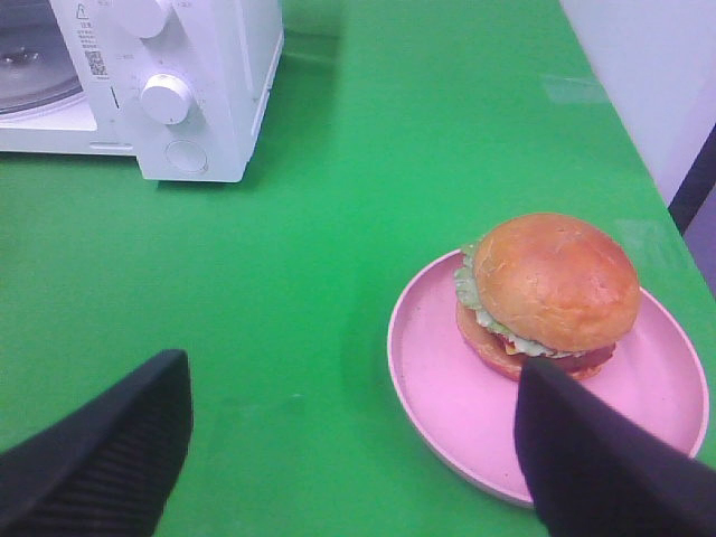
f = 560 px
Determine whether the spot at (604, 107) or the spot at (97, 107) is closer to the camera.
The spot at (97, 107).

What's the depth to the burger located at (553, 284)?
34.1cm.

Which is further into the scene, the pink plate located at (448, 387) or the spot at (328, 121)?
The spot at (328, 121).

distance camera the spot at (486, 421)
36.4cm.

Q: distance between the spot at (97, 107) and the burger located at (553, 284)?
37.7cm.

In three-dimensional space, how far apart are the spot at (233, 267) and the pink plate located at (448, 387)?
19.7cm.

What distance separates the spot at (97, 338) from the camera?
41.0cm.

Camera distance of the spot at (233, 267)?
45.8cm.

